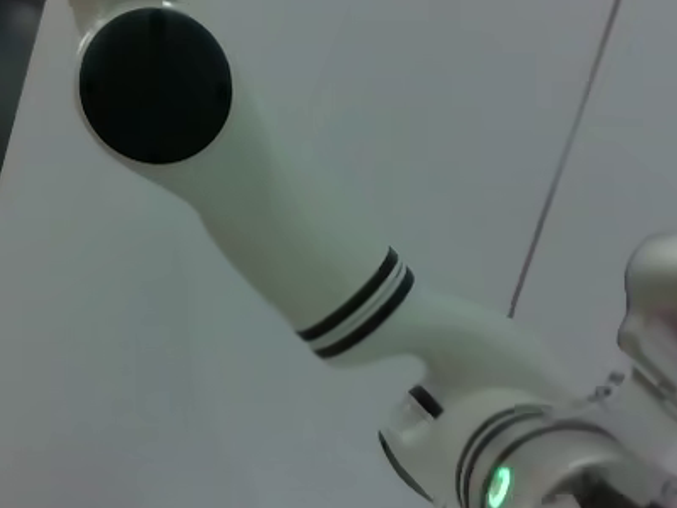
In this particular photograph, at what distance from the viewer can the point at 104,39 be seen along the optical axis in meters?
0.375

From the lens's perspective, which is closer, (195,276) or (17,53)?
(195,276)

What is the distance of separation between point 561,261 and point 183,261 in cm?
27.6

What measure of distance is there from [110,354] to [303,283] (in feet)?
1.197

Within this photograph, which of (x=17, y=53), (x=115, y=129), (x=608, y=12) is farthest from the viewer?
(x=17, y=53)

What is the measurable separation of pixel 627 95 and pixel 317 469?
35.1 centimetres

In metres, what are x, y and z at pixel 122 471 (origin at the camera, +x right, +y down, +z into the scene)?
(-0.165, 0.166, 0.769)

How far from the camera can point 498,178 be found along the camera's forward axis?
0.751 m

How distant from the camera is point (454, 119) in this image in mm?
747

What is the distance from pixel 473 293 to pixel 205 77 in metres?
0.414

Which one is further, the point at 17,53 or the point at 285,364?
the point at 17,53

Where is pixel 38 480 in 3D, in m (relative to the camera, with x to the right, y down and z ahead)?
(-0.230, 0.173, 0.770)

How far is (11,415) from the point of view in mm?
767

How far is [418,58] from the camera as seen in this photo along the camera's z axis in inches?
29.29

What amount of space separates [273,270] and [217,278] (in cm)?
32.9

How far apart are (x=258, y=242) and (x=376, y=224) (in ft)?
1.098

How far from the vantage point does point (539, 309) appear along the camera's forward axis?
2.490ft

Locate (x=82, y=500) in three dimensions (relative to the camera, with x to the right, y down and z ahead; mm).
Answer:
(-197, 189, 771)

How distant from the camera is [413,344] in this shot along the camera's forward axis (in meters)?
0.474

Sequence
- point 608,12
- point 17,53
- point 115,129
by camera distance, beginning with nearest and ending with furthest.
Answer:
point 115,129
point 608,12
point 17,53

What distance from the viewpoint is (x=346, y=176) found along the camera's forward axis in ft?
2.462

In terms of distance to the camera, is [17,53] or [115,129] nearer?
[115,129]

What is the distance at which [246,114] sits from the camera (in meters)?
0.399
